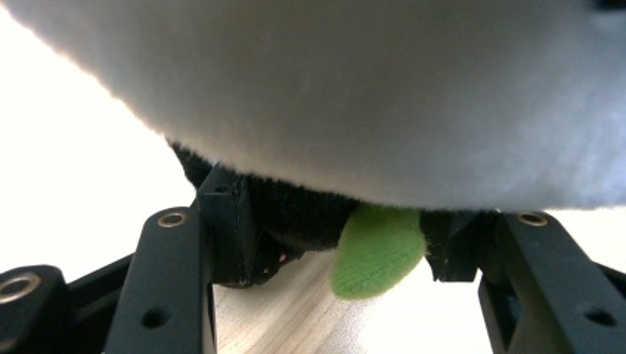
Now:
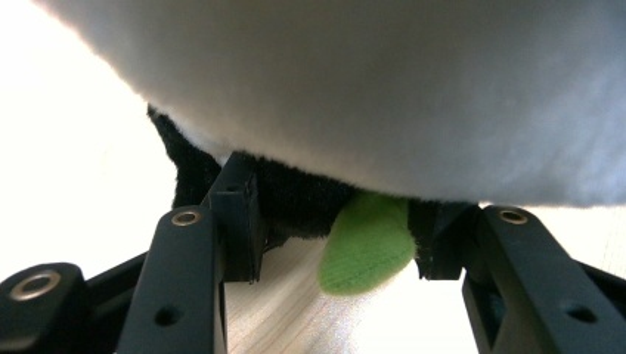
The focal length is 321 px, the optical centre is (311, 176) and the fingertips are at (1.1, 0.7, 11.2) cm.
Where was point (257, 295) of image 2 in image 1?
[259, 306]
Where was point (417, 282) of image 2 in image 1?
[430, 284]
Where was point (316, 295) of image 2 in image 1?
[316, 305]
